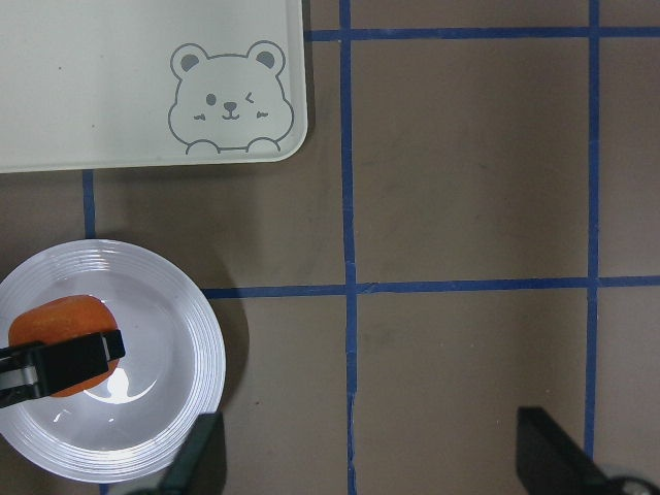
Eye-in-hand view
Report the depth value at the spot at 241,69. I need it in m.
Answer: 0.444
The spot at 484,304 is how far from the camera in m?
Answer: 0.469
Find the distance between the spot at 520,348 and the camera. I need it in m.
Answer: 0.473
Could you tell me how far apart the spot at 520,348 and the spot at 311,323 really are in m?
Answer: 0.207
Estimate how far from the lens the spot at 311,323 is. I need it in m.
Answer: 0.466
how far away is the spot at 484,304 from the spot at 322,403
I need it in m.
Answer: 0.186
